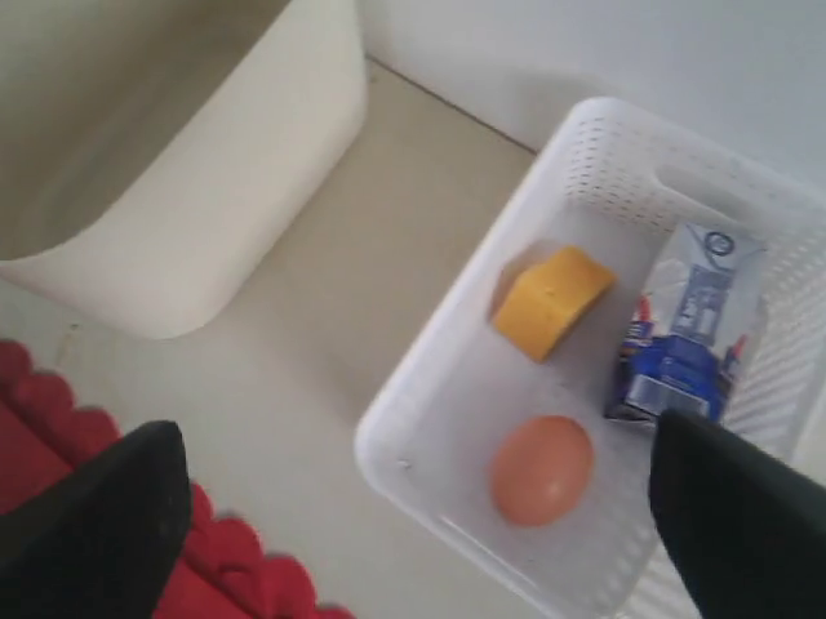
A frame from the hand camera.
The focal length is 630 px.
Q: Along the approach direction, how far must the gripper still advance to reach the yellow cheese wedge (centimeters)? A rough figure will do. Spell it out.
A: nineteen centimetres
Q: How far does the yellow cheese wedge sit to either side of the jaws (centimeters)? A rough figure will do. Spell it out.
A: seven centimetres right
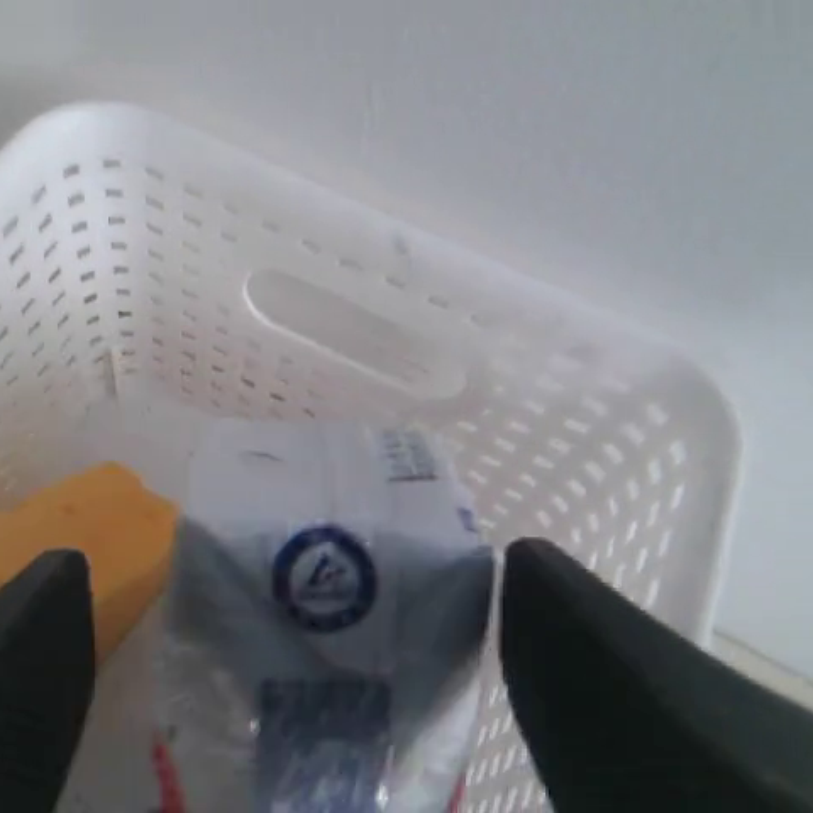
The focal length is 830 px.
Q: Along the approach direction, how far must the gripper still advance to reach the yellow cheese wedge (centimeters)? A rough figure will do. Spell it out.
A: seven centimetres
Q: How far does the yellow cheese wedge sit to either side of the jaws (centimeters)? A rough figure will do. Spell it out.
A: four centimetres left
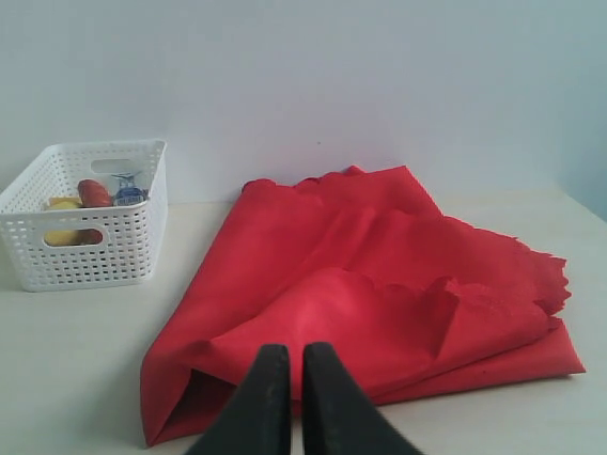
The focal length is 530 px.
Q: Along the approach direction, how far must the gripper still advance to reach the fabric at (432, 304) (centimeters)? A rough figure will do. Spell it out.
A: twenty-five centimetres
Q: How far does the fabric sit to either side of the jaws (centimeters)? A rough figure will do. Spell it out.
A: eleven centimetres right
